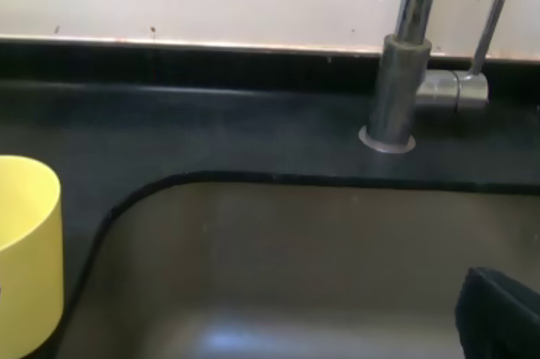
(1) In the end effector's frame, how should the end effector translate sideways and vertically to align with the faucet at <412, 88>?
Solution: To line the gripper up with the faucet at <412, 88> in its own frame, it should move 14.2 centimeters to the right and 8.5 centimeters down.
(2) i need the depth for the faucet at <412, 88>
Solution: 37.9 centimeters.
